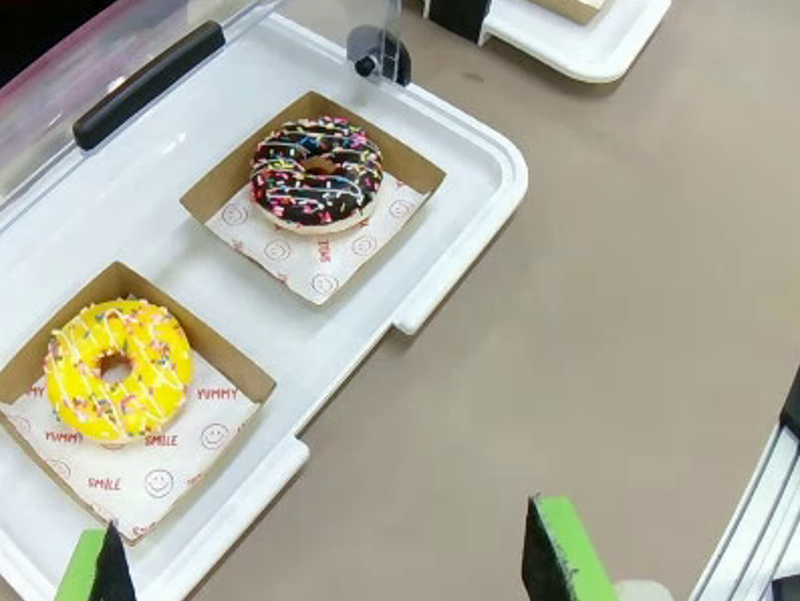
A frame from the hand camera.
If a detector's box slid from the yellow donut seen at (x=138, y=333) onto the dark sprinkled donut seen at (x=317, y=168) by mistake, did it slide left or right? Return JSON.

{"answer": "right"}

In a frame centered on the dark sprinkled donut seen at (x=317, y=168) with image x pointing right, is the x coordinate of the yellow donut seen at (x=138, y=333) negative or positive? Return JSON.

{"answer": "negative"}

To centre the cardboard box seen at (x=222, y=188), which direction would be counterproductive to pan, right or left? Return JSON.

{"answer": "right"}

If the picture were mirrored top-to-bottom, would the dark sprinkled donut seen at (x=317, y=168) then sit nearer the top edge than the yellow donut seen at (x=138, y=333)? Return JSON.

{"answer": "no"}

